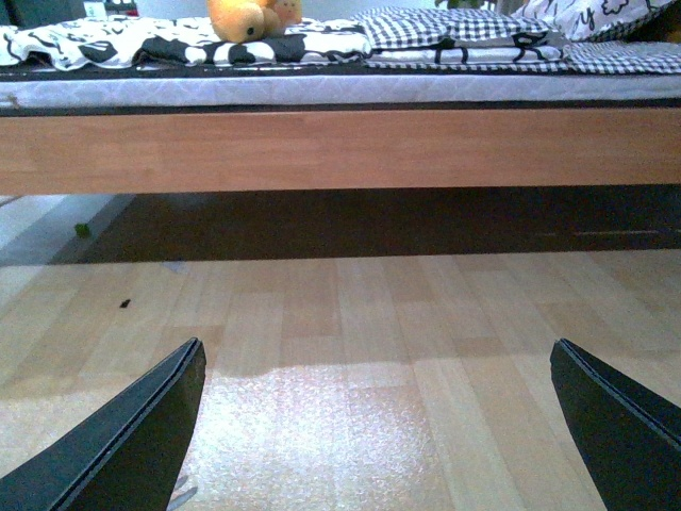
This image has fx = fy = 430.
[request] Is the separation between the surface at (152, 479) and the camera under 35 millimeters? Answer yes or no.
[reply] no
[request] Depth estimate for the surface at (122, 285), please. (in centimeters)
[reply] I'd say 107.5 centimeters.
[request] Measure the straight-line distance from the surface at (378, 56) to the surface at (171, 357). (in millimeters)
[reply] Estimated: 981 millimeters.
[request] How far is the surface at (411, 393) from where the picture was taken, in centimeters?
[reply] Maybe 80.3 centimeters.
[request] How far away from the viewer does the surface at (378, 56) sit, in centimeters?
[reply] Estimated at 94.2 centimeters.
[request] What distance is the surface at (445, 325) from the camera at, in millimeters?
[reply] Looks like 965 millimeters.
